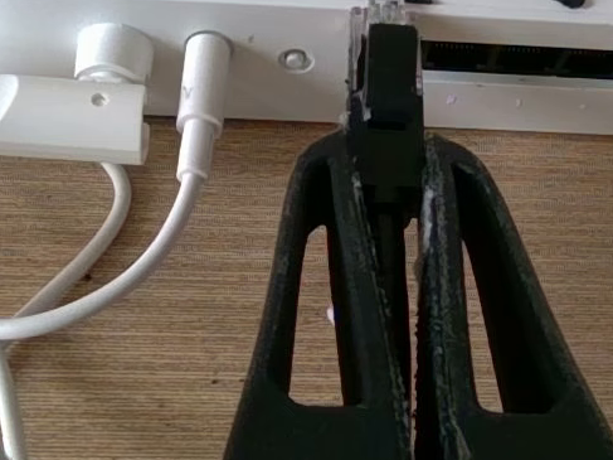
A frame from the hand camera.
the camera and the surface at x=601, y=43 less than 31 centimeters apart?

yes

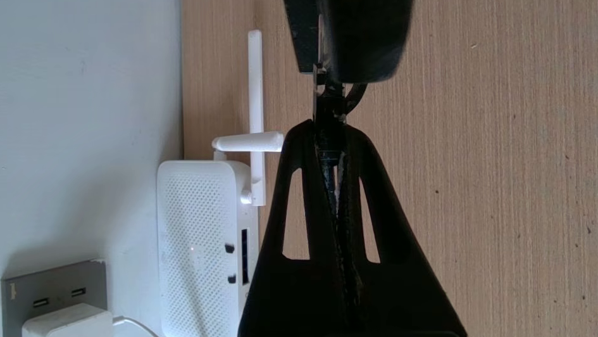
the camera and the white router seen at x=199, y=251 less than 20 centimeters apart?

no

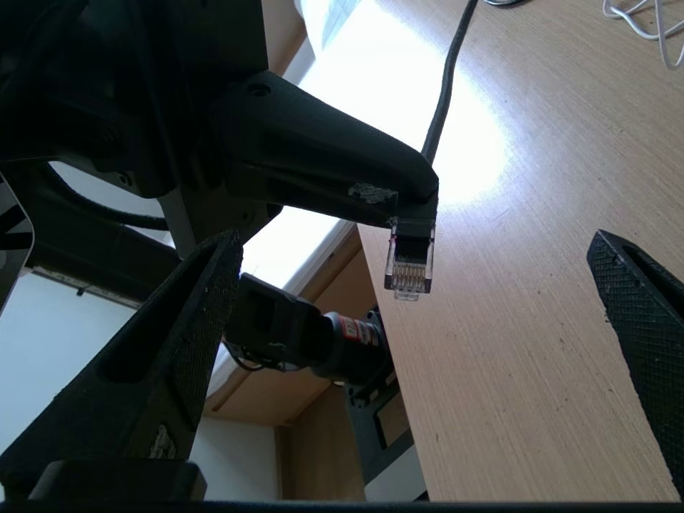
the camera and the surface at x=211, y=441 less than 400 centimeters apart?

yes

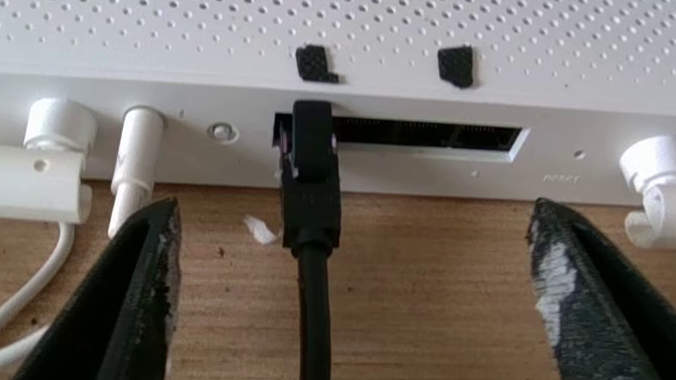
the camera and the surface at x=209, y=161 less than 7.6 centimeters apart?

no

